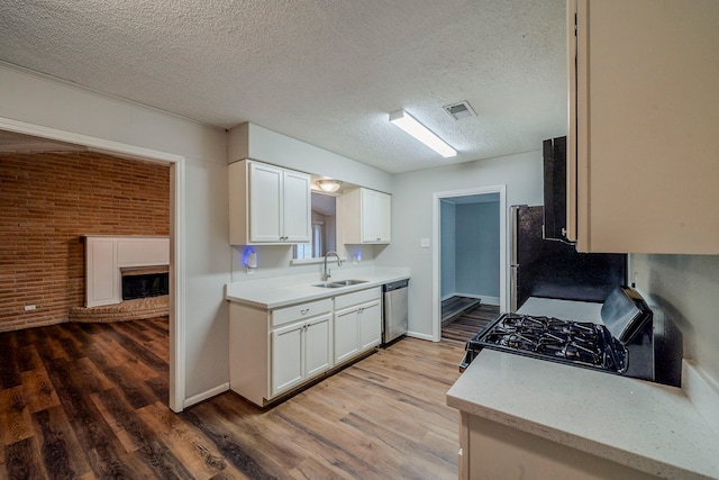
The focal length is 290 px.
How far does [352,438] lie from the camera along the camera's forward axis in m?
2.07

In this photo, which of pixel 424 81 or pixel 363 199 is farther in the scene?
pixel 363 199

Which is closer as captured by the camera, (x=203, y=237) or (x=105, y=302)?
(x=203, y=237)

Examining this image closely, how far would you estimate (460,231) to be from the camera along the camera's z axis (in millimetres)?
6980

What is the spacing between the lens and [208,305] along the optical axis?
2.61 m

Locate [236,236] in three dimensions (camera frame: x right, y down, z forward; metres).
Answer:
(-1.14, -0.03, 2.69)

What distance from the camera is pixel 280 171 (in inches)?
113

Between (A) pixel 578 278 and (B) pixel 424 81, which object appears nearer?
(B) pixel 424 81

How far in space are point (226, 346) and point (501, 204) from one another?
11.5ft

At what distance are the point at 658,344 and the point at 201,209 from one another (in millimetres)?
3057

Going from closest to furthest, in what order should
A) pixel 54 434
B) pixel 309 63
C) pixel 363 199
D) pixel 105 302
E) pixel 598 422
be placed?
pixel 598 422 < pixel 309 63 < pixel 54 434 < pixel 363 199 < pixel 105 302

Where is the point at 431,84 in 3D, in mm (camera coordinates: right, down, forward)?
(487, -1041, 1944)

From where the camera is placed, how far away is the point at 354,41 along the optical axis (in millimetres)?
1527

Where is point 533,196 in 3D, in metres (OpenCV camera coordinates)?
(2.06, -0.52, 3.44)

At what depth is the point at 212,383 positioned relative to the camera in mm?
2650

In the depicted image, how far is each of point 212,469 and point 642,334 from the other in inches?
92.1

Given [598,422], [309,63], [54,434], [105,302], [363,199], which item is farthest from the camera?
[105,302]

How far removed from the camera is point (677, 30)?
65cm

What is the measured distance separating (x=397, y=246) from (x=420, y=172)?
1164 millimetres

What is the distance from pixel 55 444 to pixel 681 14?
3.68m

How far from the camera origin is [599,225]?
0.74 m

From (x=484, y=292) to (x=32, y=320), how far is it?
828 cm

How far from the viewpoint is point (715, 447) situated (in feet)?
2.40
